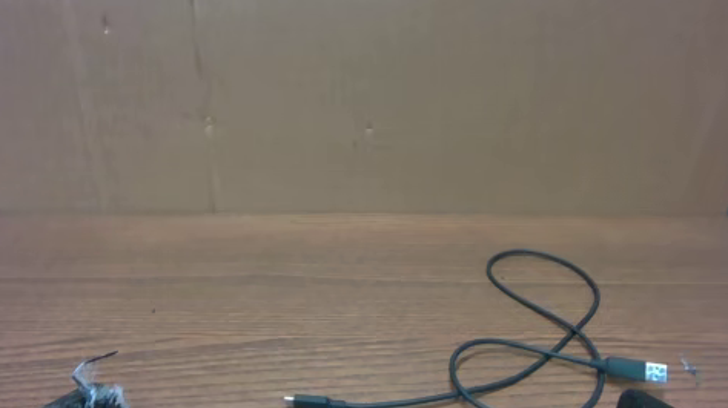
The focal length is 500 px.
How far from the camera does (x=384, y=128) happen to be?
602 millimetres

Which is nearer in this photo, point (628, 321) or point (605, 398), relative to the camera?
point (605, 398)

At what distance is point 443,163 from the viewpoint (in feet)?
2.027

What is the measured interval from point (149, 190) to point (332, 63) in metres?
0.280

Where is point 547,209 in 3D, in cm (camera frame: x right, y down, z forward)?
(23.7, 0.7, 63.9)

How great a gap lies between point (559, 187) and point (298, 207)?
0.332 m

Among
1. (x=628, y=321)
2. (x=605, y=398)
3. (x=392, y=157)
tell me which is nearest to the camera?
(x=605, y=398)

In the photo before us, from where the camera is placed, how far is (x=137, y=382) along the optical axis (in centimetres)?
35.6

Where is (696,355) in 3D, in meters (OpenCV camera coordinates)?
(0.264, 0.120, 0.382)

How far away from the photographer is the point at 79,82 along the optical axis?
583 millimetres

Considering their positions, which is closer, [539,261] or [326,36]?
[539,261]

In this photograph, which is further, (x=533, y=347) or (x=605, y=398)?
(x=533, y=347)

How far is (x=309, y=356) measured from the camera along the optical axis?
383 millimetres

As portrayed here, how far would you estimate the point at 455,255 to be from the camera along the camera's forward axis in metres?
0.538

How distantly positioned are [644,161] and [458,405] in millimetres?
444

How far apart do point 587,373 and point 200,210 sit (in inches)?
19.01

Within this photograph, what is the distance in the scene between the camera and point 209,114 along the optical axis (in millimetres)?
597

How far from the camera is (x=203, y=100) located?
591 millimetres

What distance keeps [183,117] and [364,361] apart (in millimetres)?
381

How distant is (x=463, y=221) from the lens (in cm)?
62.0

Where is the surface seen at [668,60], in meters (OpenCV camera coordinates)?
(0.350, -0.165, 0.571)

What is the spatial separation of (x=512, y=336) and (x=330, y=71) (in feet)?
1.155

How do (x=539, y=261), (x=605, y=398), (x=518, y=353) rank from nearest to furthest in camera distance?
1. (x=605, y=398)
2. (x=518, y=353)
3. (x=539, y=261)
